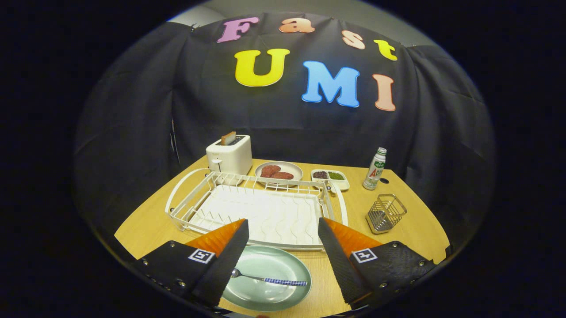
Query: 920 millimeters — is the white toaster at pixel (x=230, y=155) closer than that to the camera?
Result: Yes.
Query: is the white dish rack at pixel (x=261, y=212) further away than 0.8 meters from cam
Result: No.
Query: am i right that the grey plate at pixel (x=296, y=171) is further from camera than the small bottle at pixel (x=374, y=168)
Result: Yes.
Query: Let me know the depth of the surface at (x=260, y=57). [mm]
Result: 626 millimeters.
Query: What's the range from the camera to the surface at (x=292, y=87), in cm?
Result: 71.5 centimeters.
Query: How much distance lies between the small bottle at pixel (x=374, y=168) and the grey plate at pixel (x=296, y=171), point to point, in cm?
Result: 34.3 centimeters.
